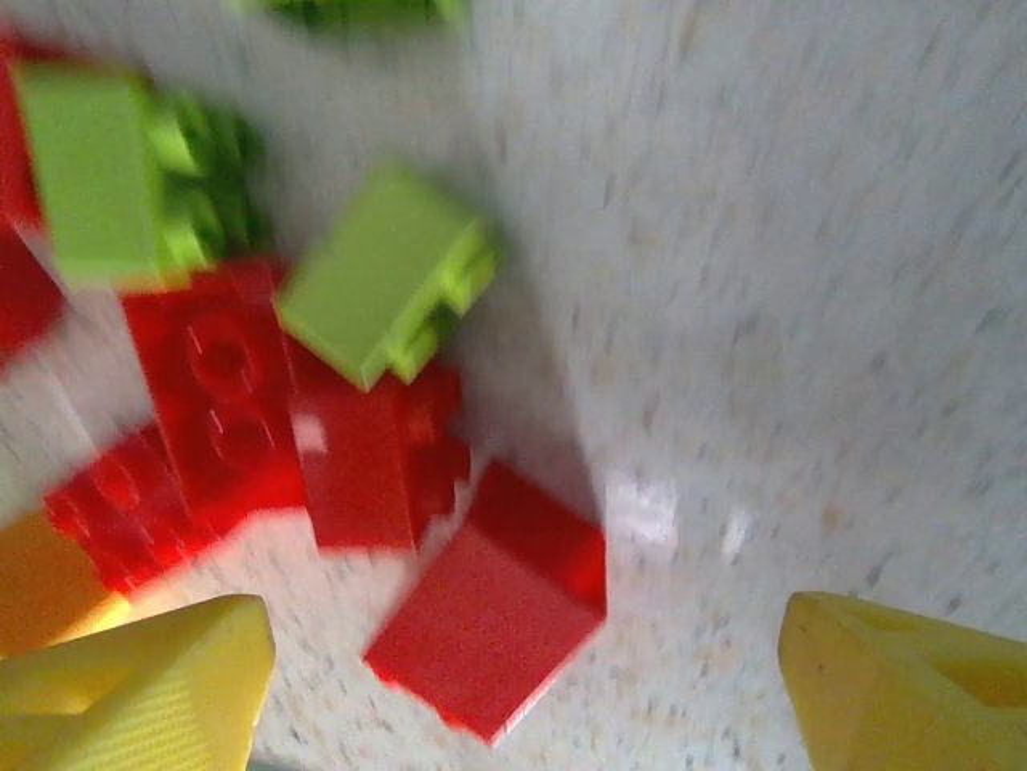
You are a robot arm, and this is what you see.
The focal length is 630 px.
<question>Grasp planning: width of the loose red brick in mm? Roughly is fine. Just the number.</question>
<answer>31</answer>
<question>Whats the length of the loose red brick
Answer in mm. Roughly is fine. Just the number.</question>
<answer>48</answer>
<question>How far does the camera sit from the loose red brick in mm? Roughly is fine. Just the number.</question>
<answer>115</answer>
